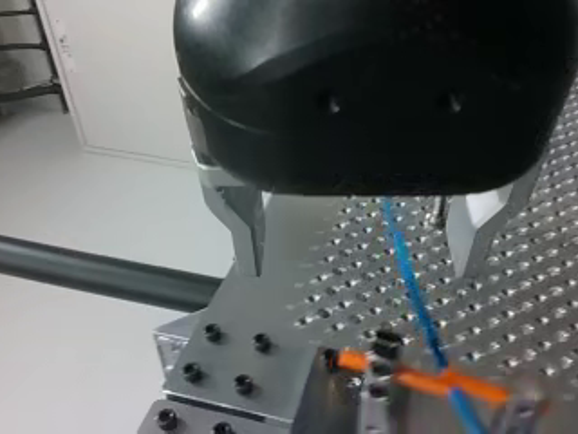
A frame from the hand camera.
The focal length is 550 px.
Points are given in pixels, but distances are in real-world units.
Prompt: Can you measure the spot at (112, 105) to the spot at (497, 306)? No need to be exact.
Response: about 155 cm

Prompt: Please report the distance between the lens and the spot at (497, 306). No need to be exact.
Response: about 34 cm

Prompt: What's the depth to the spot at (280, 340)? No need to be exact.
Response: about 32 cm

Prompt: What's the front-to-back distance from the spot at (232, 340) to the spot at (2, 263), relative to the camera? No need to be exact.
Response: about 11 cm

Prompt: Looking at this photo, would you say the spot at (331, 263) is nearer to the camera than the spot at (112, 105)? (Y/N)
Response: Y

Prompt: How far does the spot at (42, 114) lie from the point of view of this shot? No need to be exact.
Response: about 205 cm

